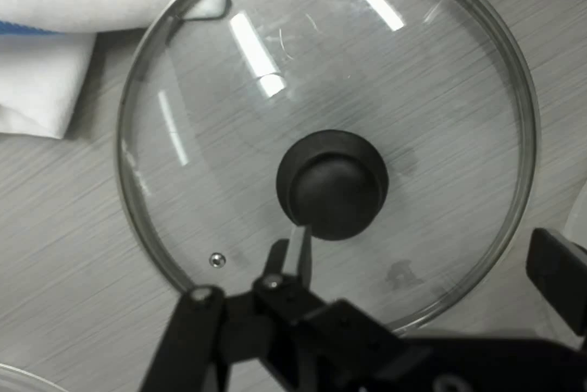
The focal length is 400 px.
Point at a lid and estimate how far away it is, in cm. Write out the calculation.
Location: (334, 116)
Opposite edges: (117, 164), (535, 164)
Apparent span = 535 - 117 = 418 px
Physical span ~ 25.2 cm
Distance = focal length * physical span / apparent span = 400 * 25.2 / 418 = 24.1 cm
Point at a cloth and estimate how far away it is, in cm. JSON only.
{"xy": [47, 29], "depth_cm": 18.1}
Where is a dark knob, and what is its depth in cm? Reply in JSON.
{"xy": [332, 184], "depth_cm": 18.8}
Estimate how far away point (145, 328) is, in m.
0.273
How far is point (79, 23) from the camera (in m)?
0.183
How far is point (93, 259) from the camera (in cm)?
25.6
